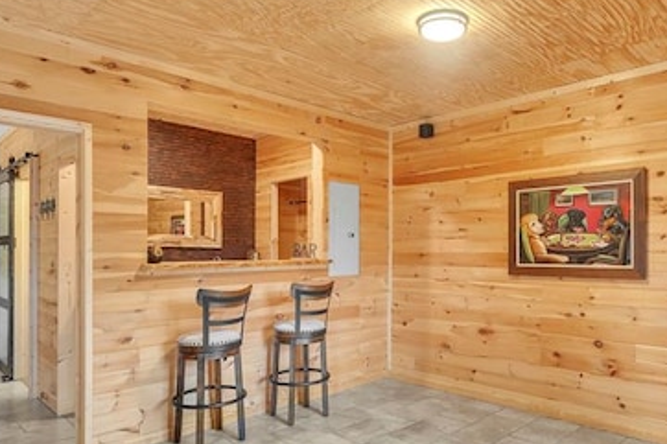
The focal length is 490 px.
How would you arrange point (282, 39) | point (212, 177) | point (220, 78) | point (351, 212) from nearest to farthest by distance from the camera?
point (282, 39) < point (220, 78) < point (351, 212) < point (212, 177)

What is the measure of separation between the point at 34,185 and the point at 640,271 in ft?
17.8

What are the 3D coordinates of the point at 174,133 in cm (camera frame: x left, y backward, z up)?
(186, -647, 106)

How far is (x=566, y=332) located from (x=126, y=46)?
12.6 ft

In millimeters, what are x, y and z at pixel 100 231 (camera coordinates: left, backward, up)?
(1507, -3588, -76)

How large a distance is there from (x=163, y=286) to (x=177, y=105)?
1.35 metres

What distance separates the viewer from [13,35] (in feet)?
11.0

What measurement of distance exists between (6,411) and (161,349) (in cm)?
187

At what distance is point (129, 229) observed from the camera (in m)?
3.69

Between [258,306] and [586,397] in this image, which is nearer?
[586,397]

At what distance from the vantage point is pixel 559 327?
376cm

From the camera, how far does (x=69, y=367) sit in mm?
4553

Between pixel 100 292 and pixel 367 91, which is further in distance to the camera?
pixel 367 91

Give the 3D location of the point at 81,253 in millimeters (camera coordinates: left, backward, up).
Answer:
(1610, -3560, -222)

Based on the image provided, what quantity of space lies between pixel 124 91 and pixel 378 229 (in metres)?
2.64

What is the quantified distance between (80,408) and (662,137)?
442cm

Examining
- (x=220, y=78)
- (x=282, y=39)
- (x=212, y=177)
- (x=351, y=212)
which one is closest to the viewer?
(x=282, y=39)

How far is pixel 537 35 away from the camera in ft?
9.69

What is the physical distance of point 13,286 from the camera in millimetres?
5795

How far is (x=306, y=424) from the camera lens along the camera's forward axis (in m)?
3.91

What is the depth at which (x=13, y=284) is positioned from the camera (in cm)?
580

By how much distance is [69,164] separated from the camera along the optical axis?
4496mm
